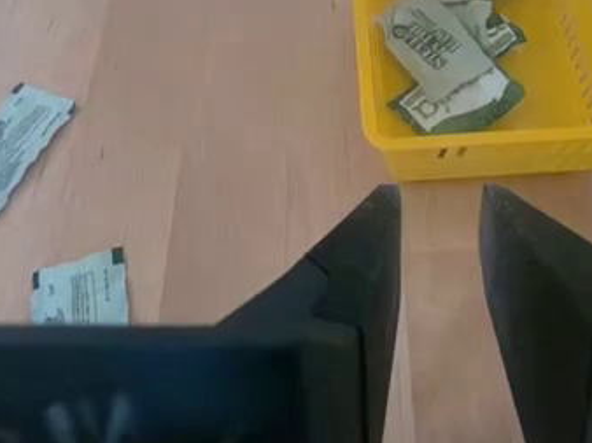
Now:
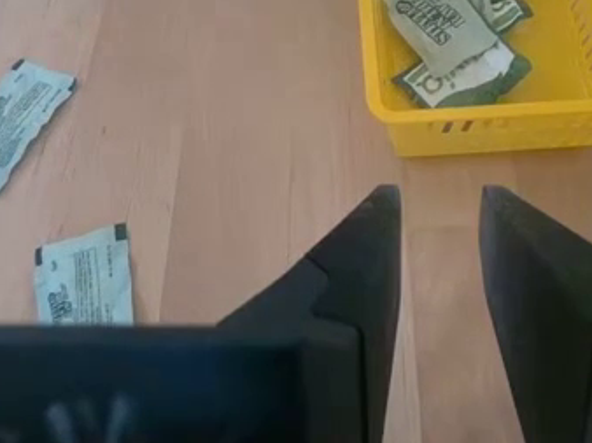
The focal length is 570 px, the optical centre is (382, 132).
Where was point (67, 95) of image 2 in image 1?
[66, 118]
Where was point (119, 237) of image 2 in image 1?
[116, 261]
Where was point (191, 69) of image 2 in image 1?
[190, 93]
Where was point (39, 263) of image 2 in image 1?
[36, 287]
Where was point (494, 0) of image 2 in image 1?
[489, 26]
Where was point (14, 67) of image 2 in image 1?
[15, 91]
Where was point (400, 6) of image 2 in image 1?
[396, 31]
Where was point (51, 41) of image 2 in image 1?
[51, 64]
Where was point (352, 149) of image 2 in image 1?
[349, 173]
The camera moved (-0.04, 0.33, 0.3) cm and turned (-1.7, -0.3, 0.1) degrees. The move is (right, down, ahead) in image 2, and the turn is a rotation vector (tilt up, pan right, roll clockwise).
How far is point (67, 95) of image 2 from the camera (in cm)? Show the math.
Same point in image 1: (66, 118)
Lens distortion: small
Corrected for the turn = (66, 118) rotated by (1.7, 0.3, -0.1) degrees = (69, 102)
Shift in y = 102 - 95 = 7 px, too small to triangulate
Depth ≈ 24.9 cm
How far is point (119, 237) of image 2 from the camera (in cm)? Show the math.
Same point in image 1: (116, 261)
Lens distortion: small
Corrected for the turn = (116, 261) rotated by (1.7, 0.3, -0.1) degrees = (121, 244)
Shift in y = 244 - 237 = 7 px, too small to triangulate
Depth ≈ 21.8 cm
